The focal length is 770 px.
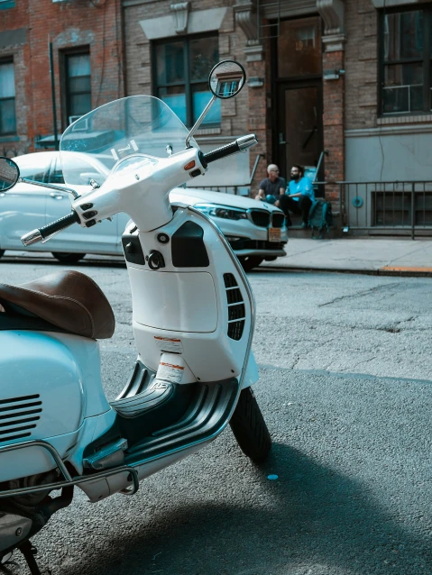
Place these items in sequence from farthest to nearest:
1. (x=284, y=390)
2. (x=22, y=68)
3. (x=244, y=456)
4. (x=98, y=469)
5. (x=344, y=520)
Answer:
(x=22, y=68)
(x=284, y=390)
(x=244, y=456)
(x=344, y=520)
(x=98, y=469)

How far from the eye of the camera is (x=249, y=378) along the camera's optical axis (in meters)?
3.49

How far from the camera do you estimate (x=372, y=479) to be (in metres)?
3.59

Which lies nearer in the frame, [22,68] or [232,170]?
[232,170]

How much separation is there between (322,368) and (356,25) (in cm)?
1235

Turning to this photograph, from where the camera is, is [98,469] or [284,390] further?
[284,390]

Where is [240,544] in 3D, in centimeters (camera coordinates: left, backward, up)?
(-10, -300, -100)

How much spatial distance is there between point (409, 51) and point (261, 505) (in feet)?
47.4

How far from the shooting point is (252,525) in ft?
10.4

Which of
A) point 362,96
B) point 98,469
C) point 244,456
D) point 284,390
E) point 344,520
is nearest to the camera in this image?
point 98,469

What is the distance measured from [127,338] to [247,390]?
320cm

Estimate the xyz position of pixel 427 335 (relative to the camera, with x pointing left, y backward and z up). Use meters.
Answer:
(-1.78, -6.43, -0.41)

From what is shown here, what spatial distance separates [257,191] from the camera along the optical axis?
17.4 metres

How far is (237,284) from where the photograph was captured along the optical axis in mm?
3411

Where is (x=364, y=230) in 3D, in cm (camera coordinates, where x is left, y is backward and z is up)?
(-319, -1638, 123)

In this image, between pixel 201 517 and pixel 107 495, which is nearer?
pixel 107 495

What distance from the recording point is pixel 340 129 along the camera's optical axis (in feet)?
53.8

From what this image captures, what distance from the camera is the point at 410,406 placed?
4584mm

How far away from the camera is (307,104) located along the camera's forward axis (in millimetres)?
17488

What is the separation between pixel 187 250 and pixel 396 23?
46.8ft

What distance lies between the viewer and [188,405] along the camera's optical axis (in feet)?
11.2

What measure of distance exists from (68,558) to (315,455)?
4.71 ft

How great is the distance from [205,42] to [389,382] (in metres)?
14.8
